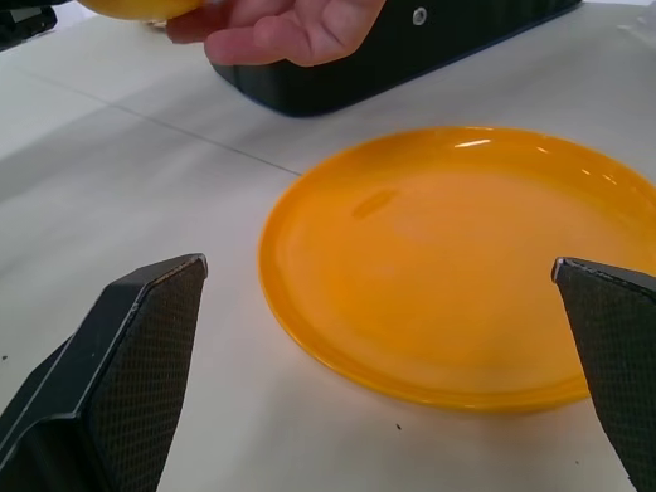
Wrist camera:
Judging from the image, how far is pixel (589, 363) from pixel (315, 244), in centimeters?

Estimated: 19.2 cm.

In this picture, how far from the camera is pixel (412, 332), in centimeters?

21.8 cm or so.

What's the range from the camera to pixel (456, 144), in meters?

The camera is 0.315 m from pixel (456, 144).

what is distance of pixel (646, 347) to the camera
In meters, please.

It's 0.076 m away.

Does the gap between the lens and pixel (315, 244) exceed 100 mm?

Yep

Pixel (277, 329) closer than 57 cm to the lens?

Yep

